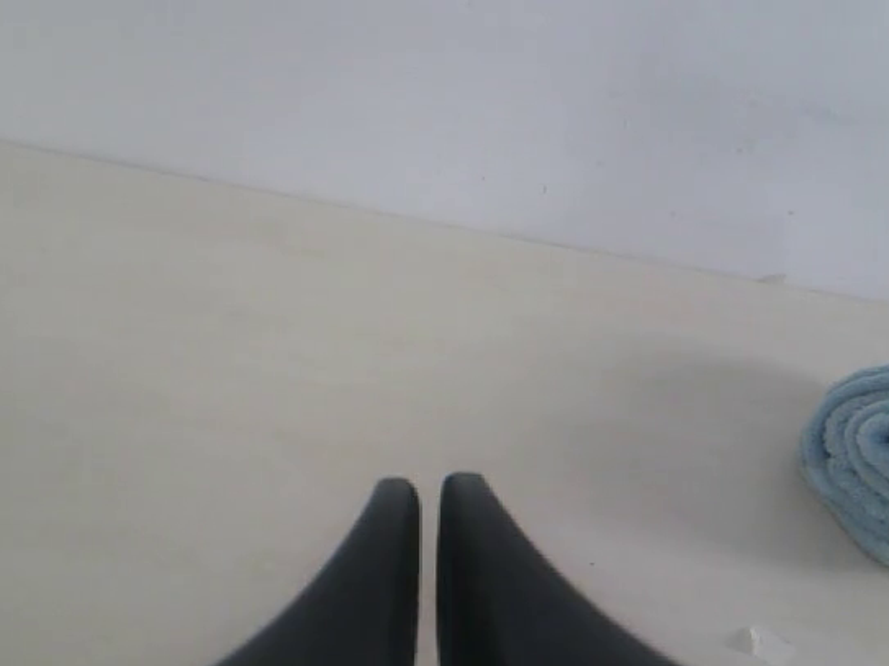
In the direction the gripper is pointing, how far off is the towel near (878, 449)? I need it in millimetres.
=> Approx. 241 millimetres
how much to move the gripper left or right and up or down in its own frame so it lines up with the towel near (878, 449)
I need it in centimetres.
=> Right: 20.9 centimetres, down: 10.2 centimetres
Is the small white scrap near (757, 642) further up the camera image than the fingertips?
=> No
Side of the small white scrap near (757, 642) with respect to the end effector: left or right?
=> Right
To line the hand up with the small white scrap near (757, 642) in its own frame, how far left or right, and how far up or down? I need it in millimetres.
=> Right: 140 millimetres, down: 166 millimetres
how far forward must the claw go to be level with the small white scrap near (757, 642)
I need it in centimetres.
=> Approx. 18.4 centimetres
